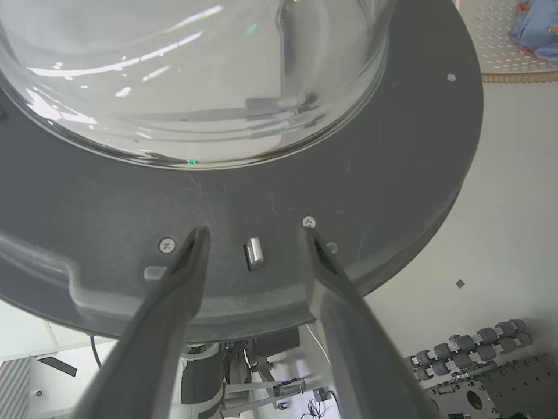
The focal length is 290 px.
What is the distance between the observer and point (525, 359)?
17.50 inches

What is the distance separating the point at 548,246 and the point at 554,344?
0.145 m

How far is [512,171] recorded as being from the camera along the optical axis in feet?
1.685

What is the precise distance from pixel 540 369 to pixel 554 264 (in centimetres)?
15.2

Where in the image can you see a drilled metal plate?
(508, 386)

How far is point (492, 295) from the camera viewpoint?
545mm

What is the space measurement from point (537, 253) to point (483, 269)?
0.335 feet

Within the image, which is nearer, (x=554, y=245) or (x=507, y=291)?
(x=554, y=245)

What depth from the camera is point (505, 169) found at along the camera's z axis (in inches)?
20.65

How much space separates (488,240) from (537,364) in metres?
0.209

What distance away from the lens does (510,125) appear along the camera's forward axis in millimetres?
514

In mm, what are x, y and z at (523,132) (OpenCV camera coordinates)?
(379, -119, 494)

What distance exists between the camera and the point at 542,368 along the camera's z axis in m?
0.426

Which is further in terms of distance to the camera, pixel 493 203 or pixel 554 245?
pixel 493 203

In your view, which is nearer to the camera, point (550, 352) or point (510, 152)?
point (550, 352)

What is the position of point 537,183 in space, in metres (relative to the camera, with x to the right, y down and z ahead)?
(0.388, -0.039, 0.475)

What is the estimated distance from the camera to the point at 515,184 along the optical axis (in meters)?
0.508

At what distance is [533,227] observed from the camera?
0.479m
